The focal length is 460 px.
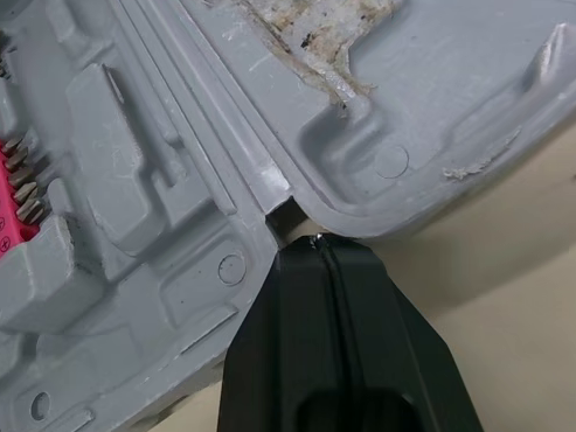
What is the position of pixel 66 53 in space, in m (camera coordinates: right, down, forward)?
(-0.086, -0.063, 0.173)

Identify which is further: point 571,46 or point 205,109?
point 205,109

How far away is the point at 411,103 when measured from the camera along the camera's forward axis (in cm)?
10.9

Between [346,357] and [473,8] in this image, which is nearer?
[346,357]

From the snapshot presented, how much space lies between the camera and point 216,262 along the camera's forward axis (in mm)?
121

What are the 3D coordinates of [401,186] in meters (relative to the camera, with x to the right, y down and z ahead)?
(0.021, -0.006, 0.086)

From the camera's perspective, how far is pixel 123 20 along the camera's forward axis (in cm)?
13.8

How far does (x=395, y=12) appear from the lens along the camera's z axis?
116 mm

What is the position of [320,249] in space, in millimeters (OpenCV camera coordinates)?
(6, 6, 88)

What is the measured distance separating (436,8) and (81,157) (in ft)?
0.353

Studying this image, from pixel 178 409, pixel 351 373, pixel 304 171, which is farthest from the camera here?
pixel 178 409

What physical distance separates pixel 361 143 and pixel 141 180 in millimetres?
59

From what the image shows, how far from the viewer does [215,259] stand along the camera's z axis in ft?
0.398

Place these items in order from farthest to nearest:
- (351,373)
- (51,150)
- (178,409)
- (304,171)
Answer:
(51,150)
(178,409)
(304,171)
(351,373)

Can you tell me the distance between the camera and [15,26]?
0.640ft

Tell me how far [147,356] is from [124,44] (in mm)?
104

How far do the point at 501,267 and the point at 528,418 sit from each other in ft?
0.107

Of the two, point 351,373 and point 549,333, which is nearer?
point 351,373

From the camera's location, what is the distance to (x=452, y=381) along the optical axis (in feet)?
0.204

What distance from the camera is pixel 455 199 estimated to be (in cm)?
8.2

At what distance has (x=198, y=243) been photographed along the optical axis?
0.408ft

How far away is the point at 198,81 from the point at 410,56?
53 millimetres

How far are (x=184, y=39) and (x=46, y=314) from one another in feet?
0.285
